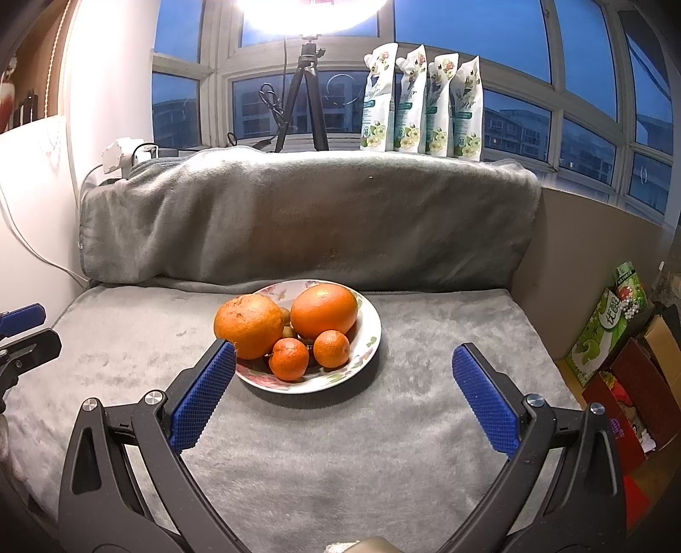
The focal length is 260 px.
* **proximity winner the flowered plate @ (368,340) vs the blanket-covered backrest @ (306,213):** the flowered plate
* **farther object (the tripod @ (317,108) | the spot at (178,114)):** the spot at (178,114)
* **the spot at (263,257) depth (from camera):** 36.3cm
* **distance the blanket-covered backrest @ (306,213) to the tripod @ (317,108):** 17.8cm
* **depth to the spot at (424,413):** 20.9cm
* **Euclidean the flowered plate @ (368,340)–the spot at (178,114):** 107.4cm
